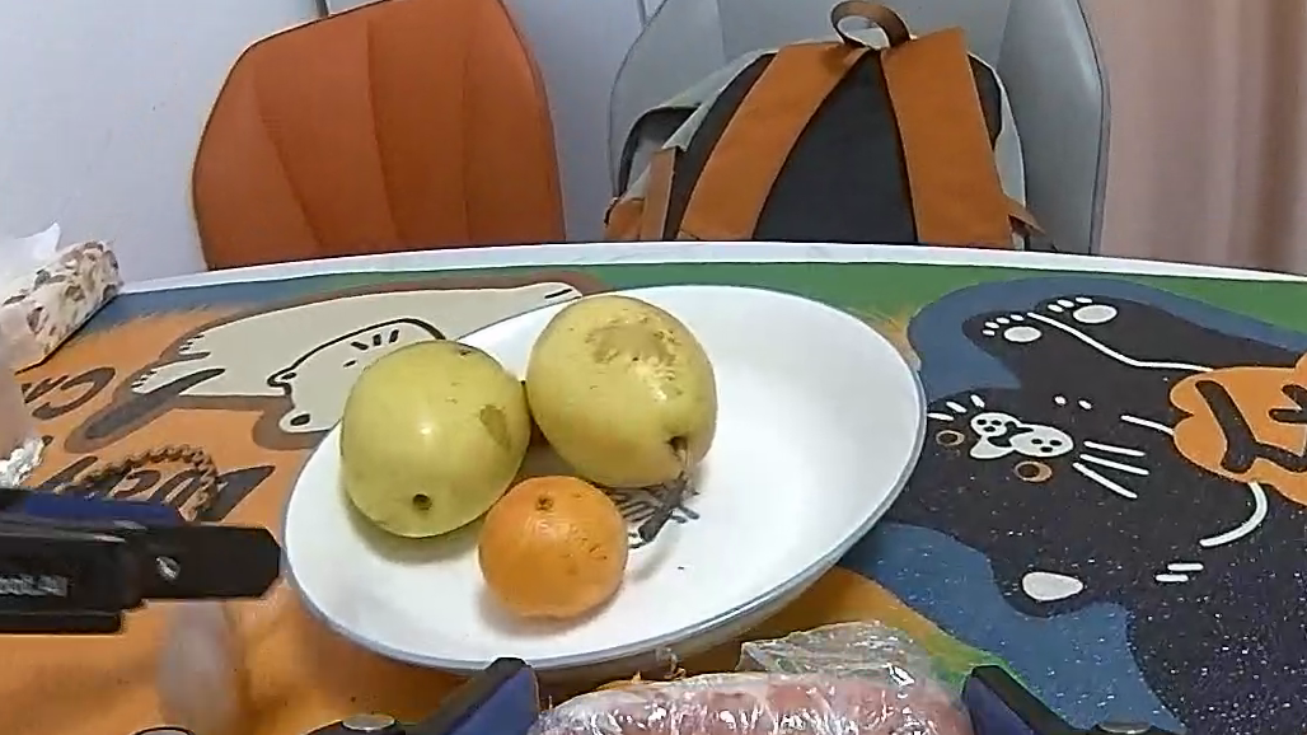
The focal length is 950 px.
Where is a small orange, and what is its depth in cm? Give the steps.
Location: (551, 543)
Opposite edges: (478, 547), (627, 547)
Apparent span = 627 - 478 = 149 px
True span ≈ 4.2 cm
Depth = focal length × true span / apparent span = 950 × 4.2 / 149 = 26.8 cm
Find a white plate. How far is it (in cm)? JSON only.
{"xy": [820, 406], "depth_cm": 32.0}
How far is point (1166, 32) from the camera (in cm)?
125.0
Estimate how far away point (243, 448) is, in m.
0.41
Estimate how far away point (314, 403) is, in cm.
43.3
